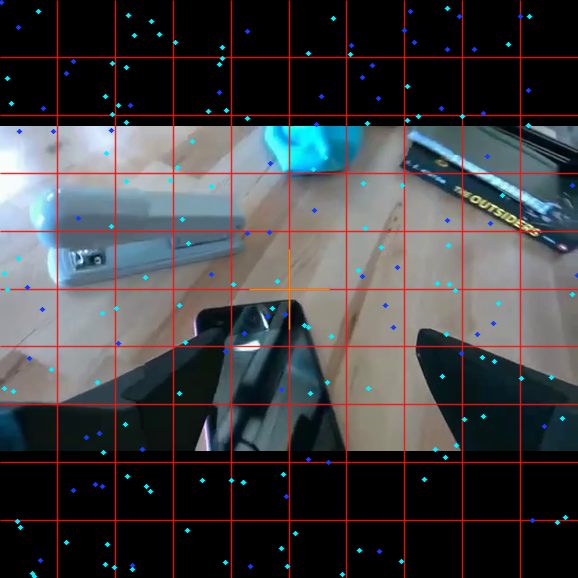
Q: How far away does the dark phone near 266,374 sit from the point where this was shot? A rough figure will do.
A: about 177 mm
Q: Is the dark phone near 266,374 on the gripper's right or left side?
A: left
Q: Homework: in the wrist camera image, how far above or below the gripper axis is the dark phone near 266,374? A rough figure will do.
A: down: 53 mm
